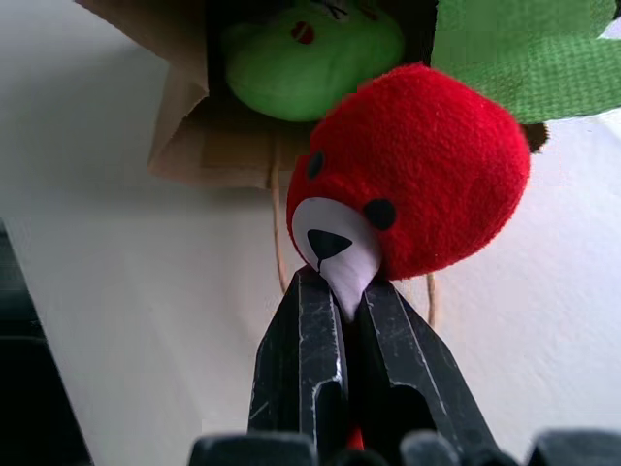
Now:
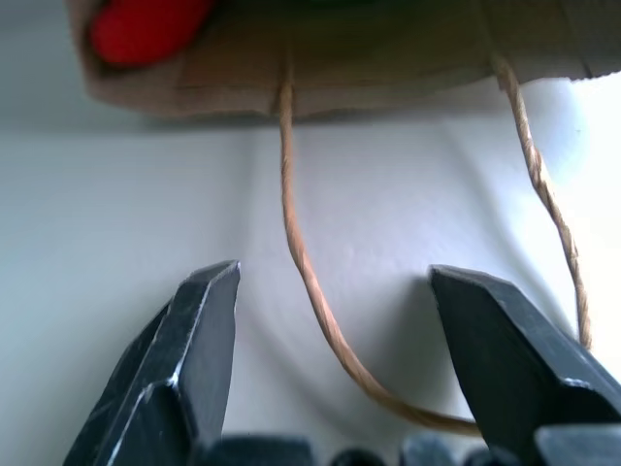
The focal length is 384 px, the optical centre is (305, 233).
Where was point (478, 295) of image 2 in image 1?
on the gripper
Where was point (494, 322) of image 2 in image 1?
on the gripper
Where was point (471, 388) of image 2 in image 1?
on the gripper
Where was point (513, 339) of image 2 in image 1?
on the gripper
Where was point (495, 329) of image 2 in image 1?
on the gripper
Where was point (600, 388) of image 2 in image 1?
on the gripper
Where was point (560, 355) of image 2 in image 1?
on the gripper
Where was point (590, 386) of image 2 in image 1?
on the gripper
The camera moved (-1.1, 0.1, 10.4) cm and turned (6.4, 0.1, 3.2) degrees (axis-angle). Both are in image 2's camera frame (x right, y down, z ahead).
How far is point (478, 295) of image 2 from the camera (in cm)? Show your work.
Same point in image 1: it moves with the camera, so can't triangulate
Estimated depth ~ 7.7 cm
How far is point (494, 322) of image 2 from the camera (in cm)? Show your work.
Same point in image 1: it moves with the camera, so can't triangulate
Estimated depth ~ 7.2 cm
